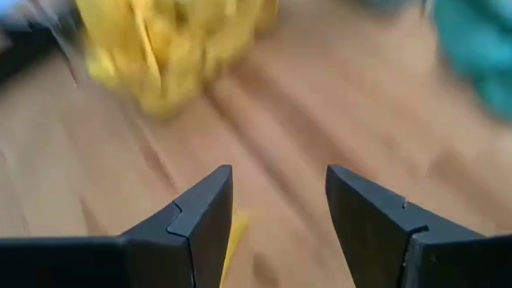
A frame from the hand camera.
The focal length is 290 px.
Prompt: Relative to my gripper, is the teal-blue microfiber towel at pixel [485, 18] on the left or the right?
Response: Right.

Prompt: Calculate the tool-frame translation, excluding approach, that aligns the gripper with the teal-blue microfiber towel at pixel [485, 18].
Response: Right by 265 millimeters, then up by 56 millimeters.

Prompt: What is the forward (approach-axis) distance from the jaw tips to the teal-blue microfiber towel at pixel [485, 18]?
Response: Approximately 276 millimeters.

